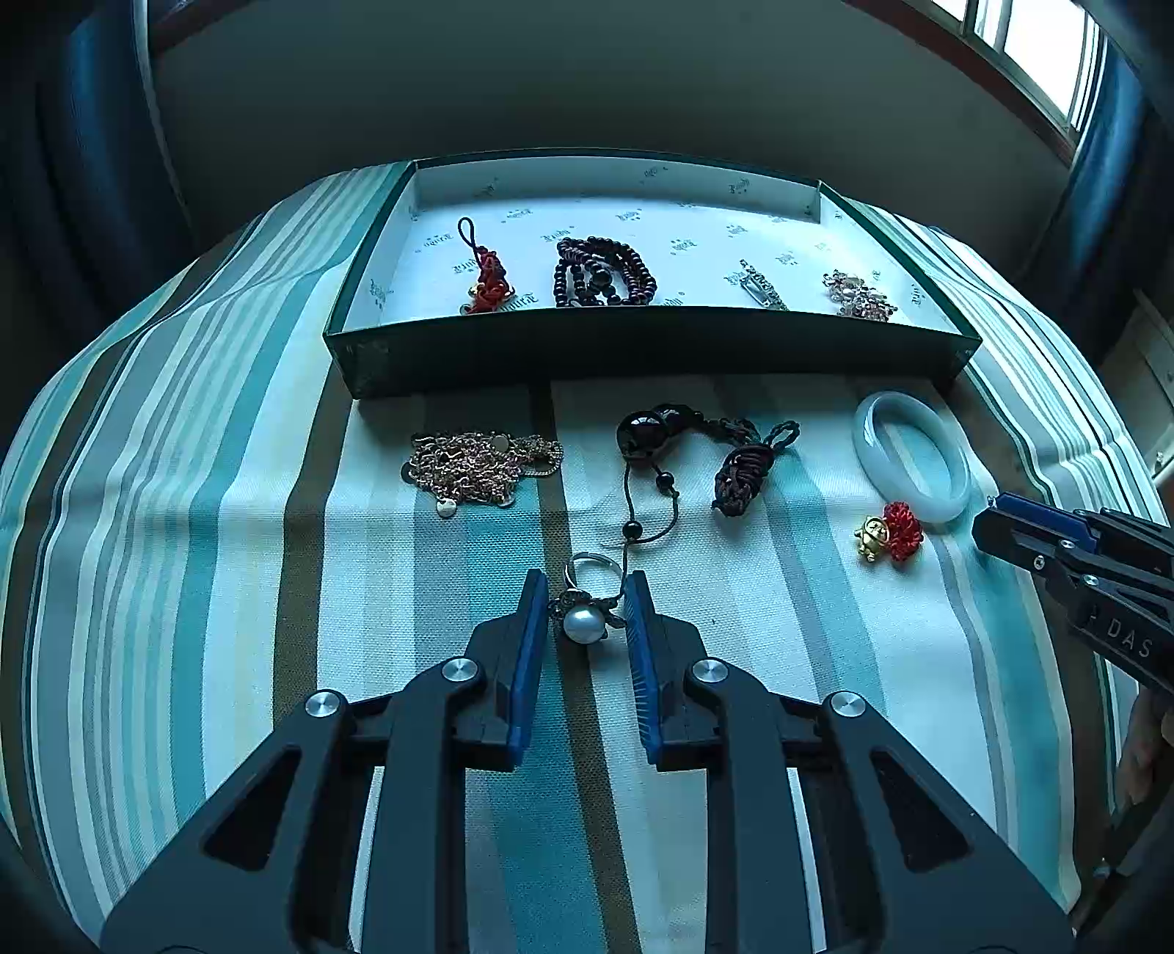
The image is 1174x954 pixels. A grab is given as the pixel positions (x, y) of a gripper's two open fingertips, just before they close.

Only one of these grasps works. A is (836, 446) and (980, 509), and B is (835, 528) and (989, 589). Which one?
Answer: A

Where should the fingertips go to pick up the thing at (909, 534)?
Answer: [[838, 447], [979, 510]]

